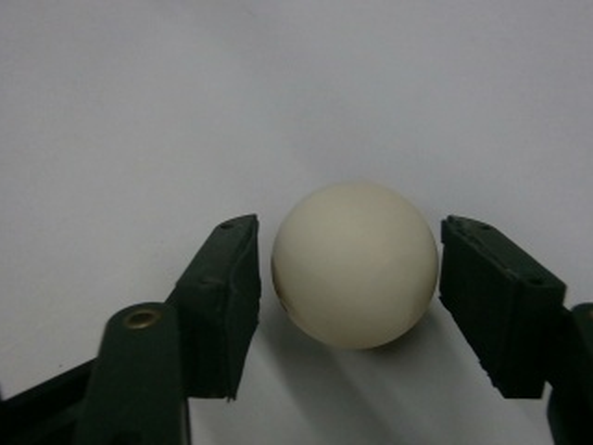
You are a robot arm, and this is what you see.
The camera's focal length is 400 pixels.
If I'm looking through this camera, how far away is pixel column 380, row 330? Around 81 millimetres.
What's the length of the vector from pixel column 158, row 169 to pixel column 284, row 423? That's roughly 88 millimetres.
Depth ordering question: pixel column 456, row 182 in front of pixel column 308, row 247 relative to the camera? No.
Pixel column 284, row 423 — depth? The depth is 102 millimetres.
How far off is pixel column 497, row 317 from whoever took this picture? Around 70 millimetres.
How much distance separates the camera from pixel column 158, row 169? 136 millimetres or so.
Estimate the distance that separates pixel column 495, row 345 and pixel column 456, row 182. That's roughly 70 millimetres.
